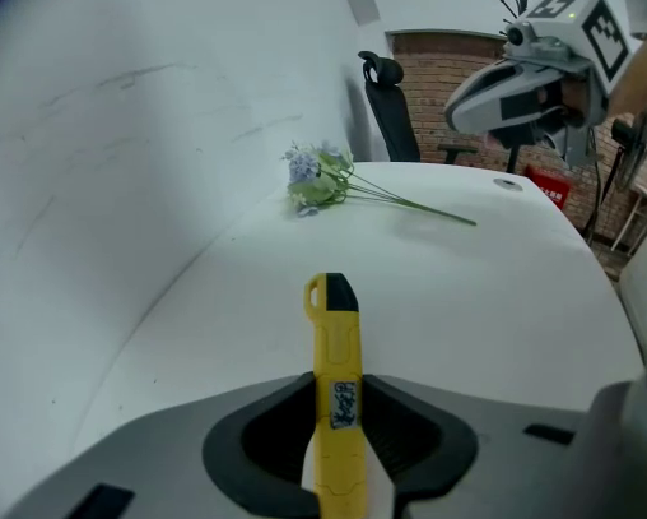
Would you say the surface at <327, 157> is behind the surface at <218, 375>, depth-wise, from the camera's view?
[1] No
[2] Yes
[2] Yes
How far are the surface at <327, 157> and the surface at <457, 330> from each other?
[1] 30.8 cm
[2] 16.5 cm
[1] 30.8 cm
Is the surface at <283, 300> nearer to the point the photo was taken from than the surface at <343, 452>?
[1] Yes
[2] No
[2] No
